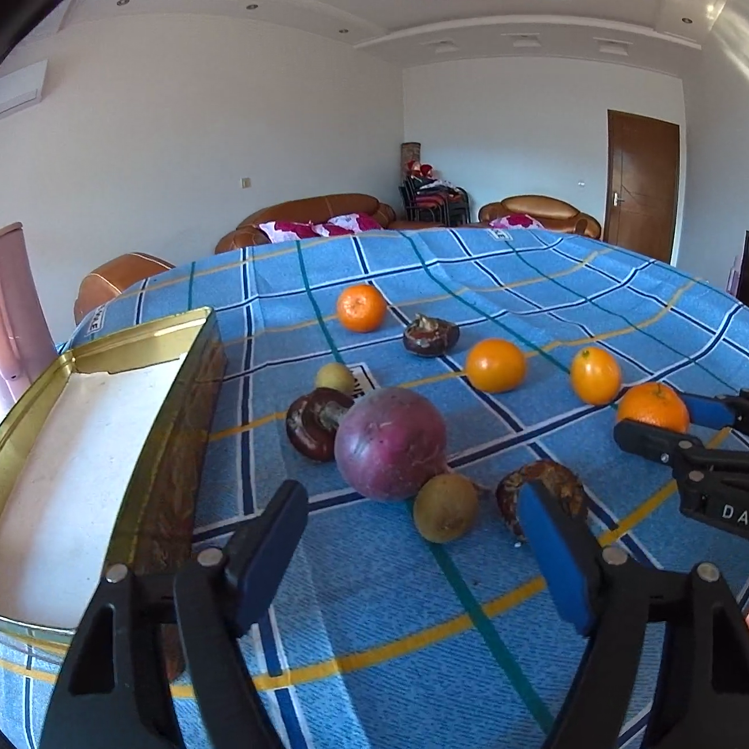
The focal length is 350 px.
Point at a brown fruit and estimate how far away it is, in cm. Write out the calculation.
Pixel: (444, 507)
Opposite edges: (429, 541), (462, 475)
Apparent span = √((462 − 429)² + (541 − 475)²) = 74 px
Physical span ≈ 3.0 cm
Distance = focal length × physical span ÷ apparent span = 350 × 3.0 ÷ 74 = 14.2 cm
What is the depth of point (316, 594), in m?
0.118
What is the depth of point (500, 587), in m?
0.120
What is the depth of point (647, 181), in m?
2.809
